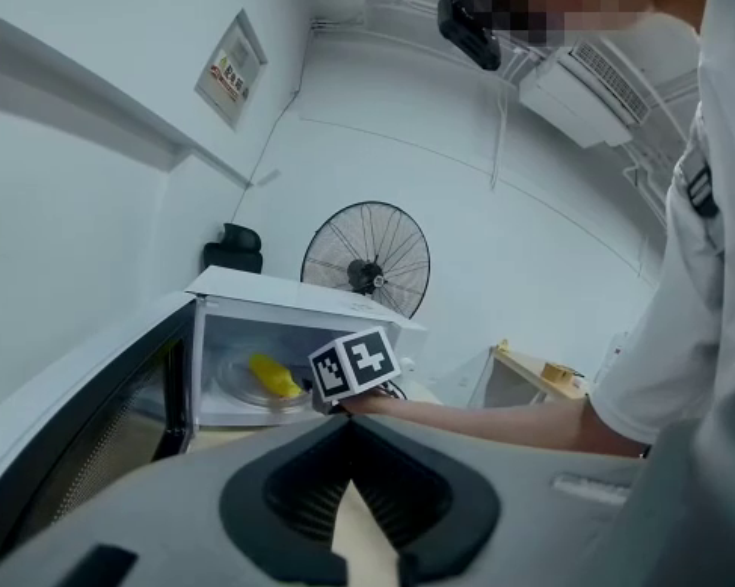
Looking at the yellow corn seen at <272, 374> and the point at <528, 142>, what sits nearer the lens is the yellow corn seen at <272, 374>.
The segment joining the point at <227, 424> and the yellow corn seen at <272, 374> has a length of 0.4ft.
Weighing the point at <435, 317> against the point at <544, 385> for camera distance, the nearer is the point at <544, 385>.
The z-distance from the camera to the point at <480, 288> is 5.9ft.
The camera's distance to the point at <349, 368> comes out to 0.8ft.
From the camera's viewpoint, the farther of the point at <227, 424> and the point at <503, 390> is the point at <503, 390>.
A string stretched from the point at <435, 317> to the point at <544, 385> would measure 3.0ft.
